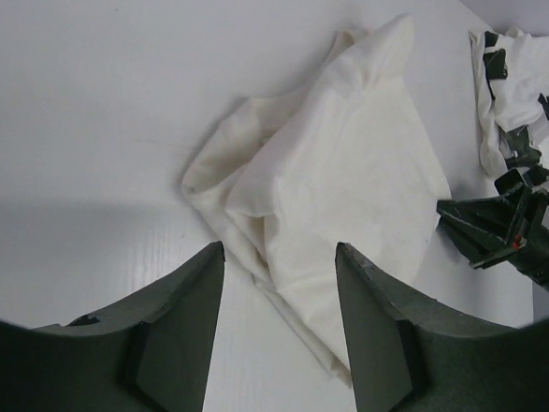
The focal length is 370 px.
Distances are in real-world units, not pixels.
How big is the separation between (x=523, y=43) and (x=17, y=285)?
0.672 meters

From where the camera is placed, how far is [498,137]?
0.506 meters

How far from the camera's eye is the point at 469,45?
51.1cm

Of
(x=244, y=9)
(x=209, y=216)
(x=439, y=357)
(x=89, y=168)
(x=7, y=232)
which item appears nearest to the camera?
(x=439, y=357)

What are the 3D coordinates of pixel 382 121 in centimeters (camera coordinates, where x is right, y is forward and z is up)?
(10.1, 34.1, 7.9)

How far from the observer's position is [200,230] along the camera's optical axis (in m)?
0.241

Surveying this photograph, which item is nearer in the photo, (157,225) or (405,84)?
(157,225)

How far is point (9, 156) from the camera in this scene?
0.180 m

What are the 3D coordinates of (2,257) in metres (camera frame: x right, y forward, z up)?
(-0.130, 0.177, -0.025)

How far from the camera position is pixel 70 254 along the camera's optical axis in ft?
0.638

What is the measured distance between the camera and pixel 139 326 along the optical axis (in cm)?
6.9

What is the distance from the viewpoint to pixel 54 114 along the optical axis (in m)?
0.193

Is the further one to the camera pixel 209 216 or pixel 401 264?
pixel 401 264

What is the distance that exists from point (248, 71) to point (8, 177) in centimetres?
16.6

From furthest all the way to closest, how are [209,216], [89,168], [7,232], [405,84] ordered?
[405,84]
[209,216]
[89,168]
[7,232]

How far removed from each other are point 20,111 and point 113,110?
1.76 inches

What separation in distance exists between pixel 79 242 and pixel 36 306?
3.7 centimetres

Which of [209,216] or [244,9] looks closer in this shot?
[209,216]

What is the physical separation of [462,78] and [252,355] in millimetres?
457

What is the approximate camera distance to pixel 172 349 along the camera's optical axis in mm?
82

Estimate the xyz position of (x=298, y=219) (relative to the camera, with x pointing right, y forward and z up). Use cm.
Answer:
(1.8, 26.5, -1.0)

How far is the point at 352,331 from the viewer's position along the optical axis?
11.4 centimetres

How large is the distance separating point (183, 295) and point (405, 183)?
0.308 metres
